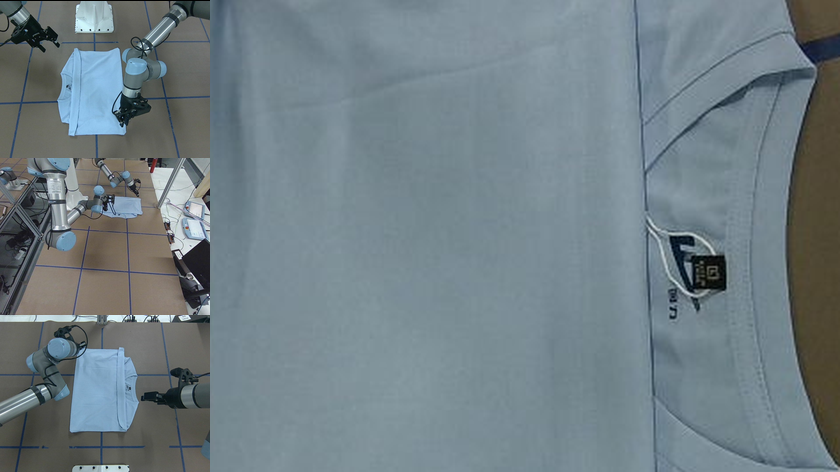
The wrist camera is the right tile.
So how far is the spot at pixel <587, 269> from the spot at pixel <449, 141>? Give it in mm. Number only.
114
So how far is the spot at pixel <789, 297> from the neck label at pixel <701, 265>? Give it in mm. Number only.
40
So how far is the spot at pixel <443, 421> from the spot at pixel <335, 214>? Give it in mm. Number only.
143
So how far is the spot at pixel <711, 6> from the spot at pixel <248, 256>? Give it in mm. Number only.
304
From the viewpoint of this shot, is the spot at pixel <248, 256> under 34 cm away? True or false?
false
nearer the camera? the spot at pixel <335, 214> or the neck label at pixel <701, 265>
neck label at pixel <701, 265>
